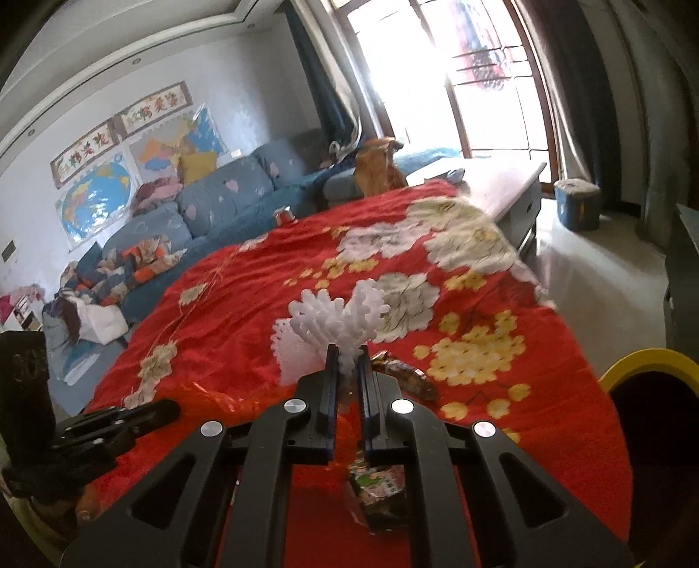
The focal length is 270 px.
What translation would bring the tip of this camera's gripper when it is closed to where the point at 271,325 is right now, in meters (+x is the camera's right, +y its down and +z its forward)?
(-0.102, 0.014, 0.215)

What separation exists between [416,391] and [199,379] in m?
0.27

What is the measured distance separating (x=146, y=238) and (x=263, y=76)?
2.37m

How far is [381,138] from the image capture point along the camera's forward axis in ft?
7.94

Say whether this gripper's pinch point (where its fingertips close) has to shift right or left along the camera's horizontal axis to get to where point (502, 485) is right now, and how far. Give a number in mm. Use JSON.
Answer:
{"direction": "right", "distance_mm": 34}

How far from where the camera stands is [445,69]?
1.57 metres

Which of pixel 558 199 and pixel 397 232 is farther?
pixel 558 199

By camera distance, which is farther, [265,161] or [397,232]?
[265,161]

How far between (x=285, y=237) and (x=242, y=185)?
7.024 ft

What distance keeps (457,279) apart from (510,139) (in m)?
2.19

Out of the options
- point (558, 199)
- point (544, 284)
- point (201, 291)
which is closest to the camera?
point (201, 291)

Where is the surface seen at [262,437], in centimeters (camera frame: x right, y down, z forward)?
(-2.3, 4.1, 6.3)

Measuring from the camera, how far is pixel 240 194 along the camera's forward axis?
2370 mm

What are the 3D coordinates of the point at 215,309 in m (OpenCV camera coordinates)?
(-0.244, 0.040, 0.454)

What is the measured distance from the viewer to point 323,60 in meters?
1.93

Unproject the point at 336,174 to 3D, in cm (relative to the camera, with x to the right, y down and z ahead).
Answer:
(-8.5, -89.1, 198.6)

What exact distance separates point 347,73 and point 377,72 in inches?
12.05

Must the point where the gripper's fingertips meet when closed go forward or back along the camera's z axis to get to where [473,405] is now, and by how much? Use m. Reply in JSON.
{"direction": "forward", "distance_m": 0.041}

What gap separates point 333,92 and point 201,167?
1.54 metres

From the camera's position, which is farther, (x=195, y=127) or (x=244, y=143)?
(x=244, y=143)

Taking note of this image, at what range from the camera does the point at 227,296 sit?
0.47 m

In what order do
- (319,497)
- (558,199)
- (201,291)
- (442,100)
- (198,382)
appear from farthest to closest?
(442,100), (558,199), (201,291), (198,382), (319,497)

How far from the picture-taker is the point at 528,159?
1619 millimetres

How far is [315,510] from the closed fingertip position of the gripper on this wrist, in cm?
12.1

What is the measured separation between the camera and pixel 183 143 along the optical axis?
2.15 m

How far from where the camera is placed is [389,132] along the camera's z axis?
2.39m

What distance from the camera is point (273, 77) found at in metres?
2.49
